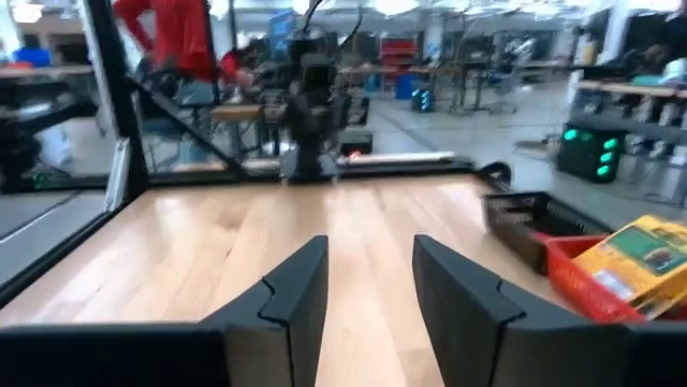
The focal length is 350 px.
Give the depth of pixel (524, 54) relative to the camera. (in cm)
525.8 centimeters
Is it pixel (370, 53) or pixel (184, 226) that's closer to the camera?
pixel (184, 226)
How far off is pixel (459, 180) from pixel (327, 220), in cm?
33.9 centimeters
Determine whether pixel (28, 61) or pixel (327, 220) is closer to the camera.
pixel (327, 220)
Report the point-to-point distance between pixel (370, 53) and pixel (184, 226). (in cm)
560.2 centimeters
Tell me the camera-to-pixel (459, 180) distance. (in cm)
76.1 centimeters
